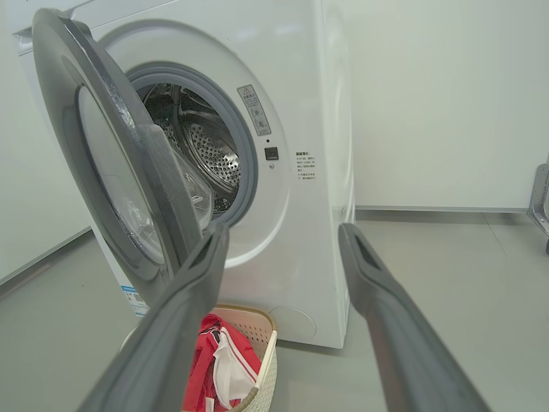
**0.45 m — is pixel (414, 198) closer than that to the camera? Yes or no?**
No.

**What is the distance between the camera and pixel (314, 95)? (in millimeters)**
Roughly 423 mm.

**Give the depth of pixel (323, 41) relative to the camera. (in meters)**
Its depth is about 0.398 m.

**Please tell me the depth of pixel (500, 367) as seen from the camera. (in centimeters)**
About 53.1 cm from the camera.

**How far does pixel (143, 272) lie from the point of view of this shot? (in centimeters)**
49.0 cm or so.

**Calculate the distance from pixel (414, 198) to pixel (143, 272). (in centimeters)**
My estimate is 95.1 cm.

